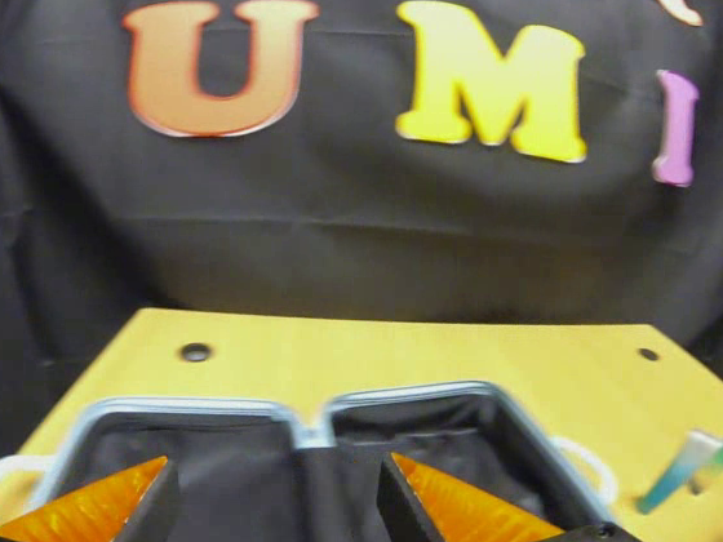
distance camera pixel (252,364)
19.7 inches
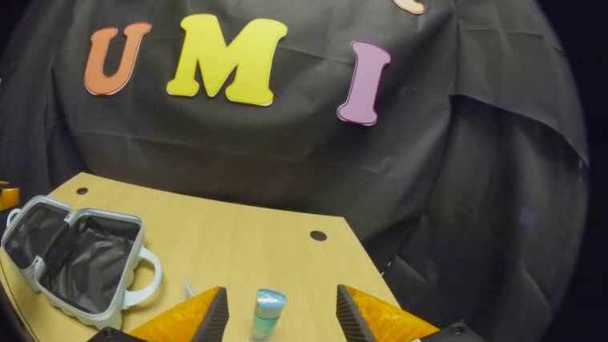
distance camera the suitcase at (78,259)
14.2 inches
